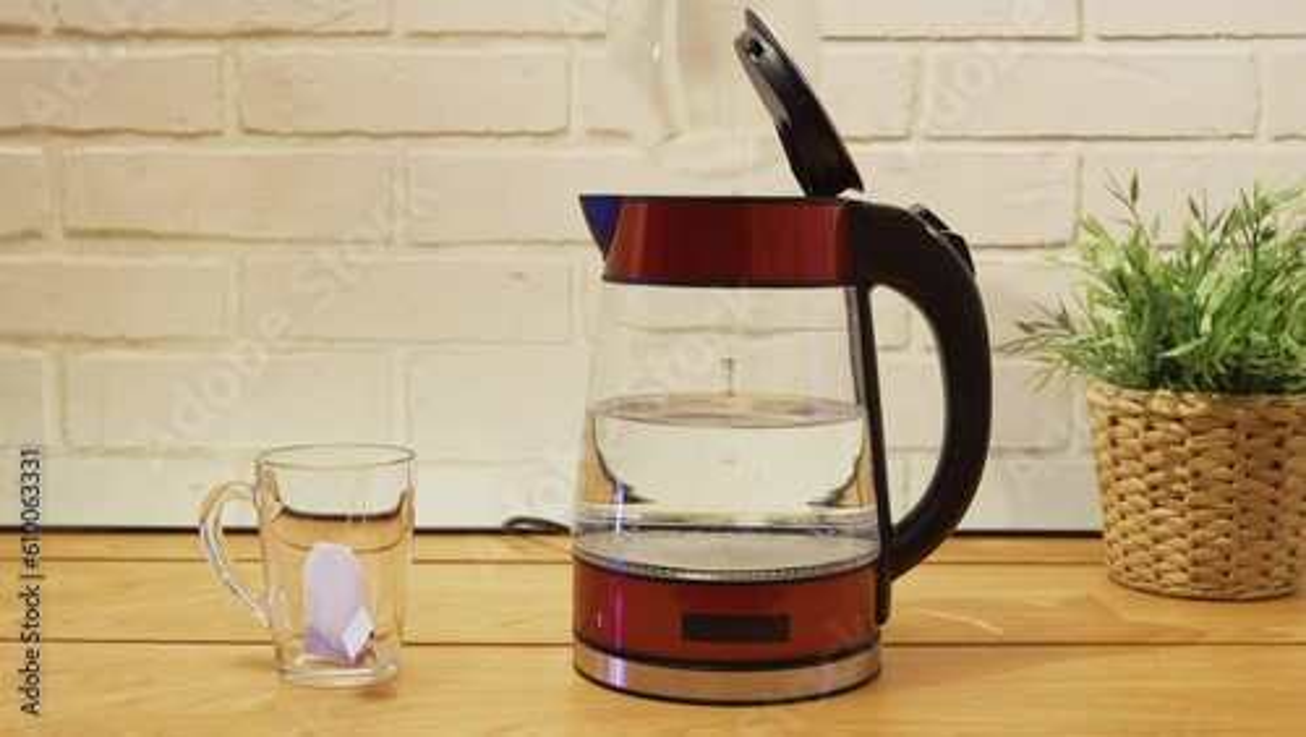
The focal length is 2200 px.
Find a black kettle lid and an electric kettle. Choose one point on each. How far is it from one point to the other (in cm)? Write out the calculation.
Black kettle lid: pixel (795, 113), depth ≈ 100.6 cm
Electric kettle: pixel (761, 422), depth ≈ 108.2 cm
Difference in the image plane ≈ 14.3 cm
Depth difference = 108.2 − 100.6 = 7.6 cm
Distance = √(difference in the image plane² + depth difference²) = √(14.3² + 7.6²) = 16.2 cm
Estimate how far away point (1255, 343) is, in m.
1.164
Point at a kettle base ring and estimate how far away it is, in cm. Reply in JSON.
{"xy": [727, 678], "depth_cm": 101.8}
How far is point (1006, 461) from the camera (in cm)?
139.2
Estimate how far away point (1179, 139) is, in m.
1.363
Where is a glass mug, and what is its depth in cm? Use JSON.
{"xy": [325, 557], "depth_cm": 105.8}
